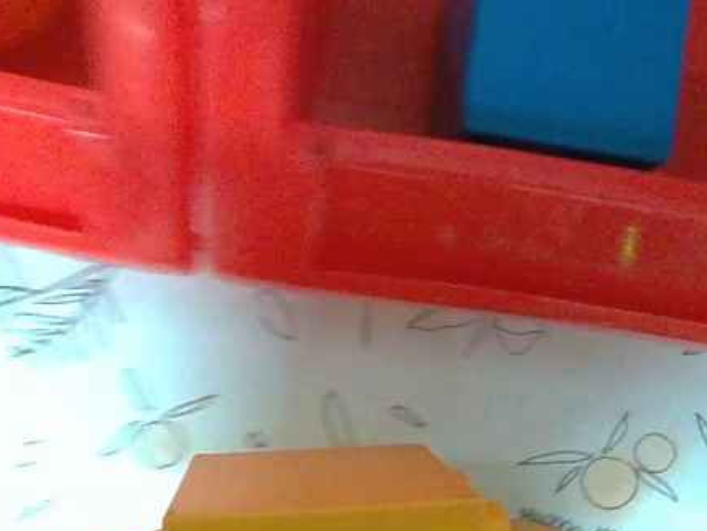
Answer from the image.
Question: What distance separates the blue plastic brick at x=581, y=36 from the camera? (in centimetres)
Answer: 9.7 centimetres

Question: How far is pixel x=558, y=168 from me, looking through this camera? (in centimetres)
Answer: 8.4 centimetres

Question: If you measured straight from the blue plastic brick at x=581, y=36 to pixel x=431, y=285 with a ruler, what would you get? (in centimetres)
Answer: 4.2 centimetres

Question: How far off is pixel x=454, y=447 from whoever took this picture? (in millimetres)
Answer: 126 millimetres

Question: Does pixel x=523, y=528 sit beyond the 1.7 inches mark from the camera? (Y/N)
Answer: Y

